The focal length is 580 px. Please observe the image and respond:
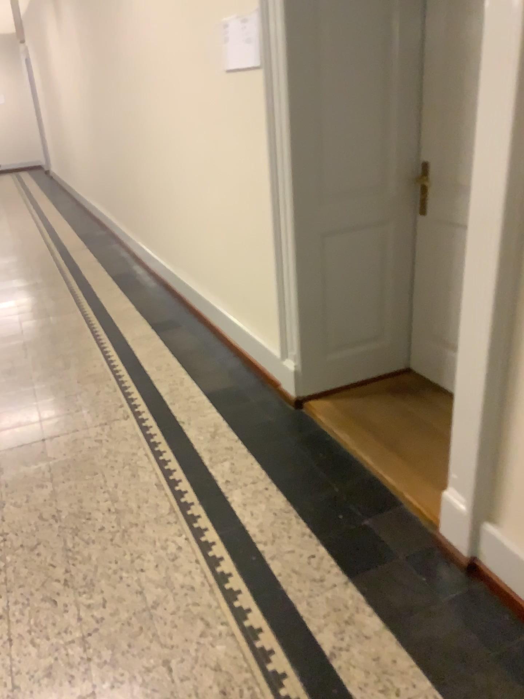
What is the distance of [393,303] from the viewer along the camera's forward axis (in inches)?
111

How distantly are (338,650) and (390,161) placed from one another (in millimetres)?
1918

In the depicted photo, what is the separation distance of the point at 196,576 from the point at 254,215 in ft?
5.80

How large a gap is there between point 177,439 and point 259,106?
5.12ft

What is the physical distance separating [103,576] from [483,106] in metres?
1.77

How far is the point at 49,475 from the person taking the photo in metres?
2.43

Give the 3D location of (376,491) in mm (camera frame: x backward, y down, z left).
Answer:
(-2199, 571, -442)

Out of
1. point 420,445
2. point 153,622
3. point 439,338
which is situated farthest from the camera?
point 439,338

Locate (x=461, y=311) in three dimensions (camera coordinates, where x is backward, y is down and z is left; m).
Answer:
(-1.65, -0.09, -0.57)

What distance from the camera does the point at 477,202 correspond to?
146cm

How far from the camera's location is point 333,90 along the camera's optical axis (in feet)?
7.48

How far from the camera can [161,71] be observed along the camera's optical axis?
3838mm

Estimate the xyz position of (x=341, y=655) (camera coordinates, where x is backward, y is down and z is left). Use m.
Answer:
(-1.58, 0.86, -0.22)

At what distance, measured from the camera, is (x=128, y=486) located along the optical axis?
233 centimetres

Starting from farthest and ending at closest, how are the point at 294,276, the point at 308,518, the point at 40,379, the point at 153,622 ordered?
the point at 40,379 > the point at 294,276 > the point at 308,518 > the point at 153,622

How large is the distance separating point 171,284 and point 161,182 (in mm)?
867

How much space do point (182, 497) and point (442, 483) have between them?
99cm

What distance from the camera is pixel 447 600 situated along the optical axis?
5.63 ft

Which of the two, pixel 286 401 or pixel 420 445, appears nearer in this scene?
pixel 420 445

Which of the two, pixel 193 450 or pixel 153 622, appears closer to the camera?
pixel 153 622

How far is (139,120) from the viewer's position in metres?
4.60

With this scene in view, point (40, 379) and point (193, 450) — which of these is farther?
point (40, 379)

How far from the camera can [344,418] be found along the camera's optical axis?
263 centimetres
